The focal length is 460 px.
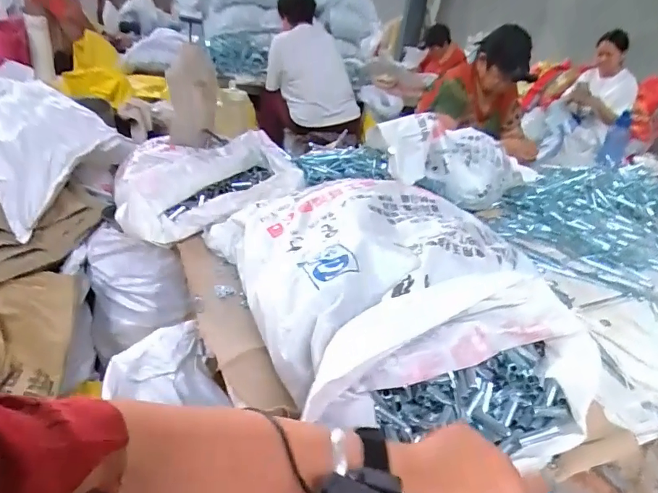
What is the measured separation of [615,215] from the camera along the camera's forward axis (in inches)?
52.75

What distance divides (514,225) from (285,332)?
89.9cm

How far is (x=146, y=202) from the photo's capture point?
0.842 m

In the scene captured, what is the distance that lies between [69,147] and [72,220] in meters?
0.157

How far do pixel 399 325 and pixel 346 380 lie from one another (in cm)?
8.1

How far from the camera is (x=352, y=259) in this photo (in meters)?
0.541

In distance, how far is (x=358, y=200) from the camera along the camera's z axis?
0.690 meters

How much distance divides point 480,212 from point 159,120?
88.3 cm

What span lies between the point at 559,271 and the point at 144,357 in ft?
2.685

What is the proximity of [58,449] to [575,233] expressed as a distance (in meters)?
1.177

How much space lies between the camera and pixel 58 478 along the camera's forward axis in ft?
0.821

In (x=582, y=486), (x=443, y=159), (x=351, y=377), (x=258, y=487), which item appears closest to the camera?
(x=258, y=487)

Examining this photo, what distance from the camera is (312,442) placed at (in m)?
0.351

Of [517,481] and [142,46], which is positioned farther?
[142,46]

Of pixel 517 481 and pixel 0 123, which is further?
pixel 0 123

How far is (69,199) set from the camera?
1.004m

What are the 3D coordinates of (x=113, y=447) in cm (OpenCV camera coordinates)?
(-13.1, 12.3, 28.2)

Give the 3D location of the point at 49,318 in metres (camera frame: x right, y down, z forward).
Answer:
(-0.531, 0.137, 0.881)

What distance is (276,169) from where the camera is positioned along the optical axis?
99.2 centimetres

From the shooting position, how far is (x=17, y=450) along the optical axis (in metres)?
0.242

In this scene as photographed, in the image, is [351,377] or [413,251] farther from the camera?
[413,251]

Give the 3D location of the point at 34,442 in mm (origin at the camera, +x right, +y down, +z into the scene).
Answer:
(-161, 107, 253)

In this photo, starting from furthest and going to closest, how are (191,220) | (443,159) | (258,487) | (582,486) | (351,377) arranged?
(443,159), (191,220), (582,486), (351,377), (258,487)
